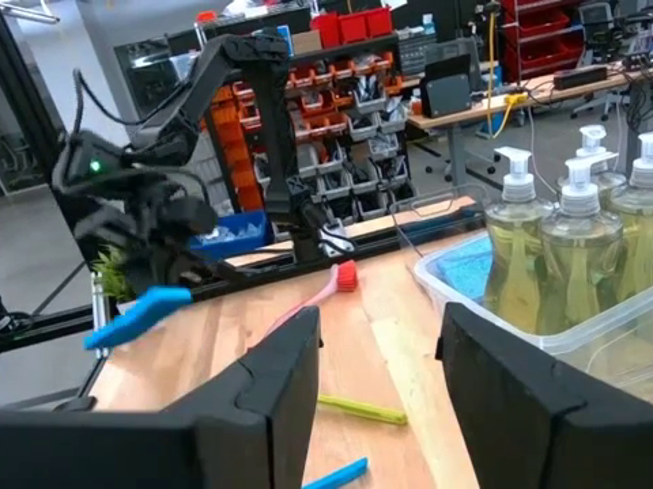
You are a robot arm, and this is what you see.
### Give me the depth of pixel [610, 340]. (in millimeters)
It's 339 mm away.

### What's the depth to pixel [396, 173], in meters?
That's 2.582 m.

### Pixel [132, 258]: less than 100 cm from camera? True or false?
true

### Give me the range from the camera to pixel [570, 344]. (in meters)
It's roughly 0.310 m from the lens.

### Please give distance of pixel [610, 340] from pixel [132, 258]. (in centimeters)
Around 47.9 cm.

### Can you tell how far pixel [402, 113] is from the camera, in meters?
2.468 m, roughly.

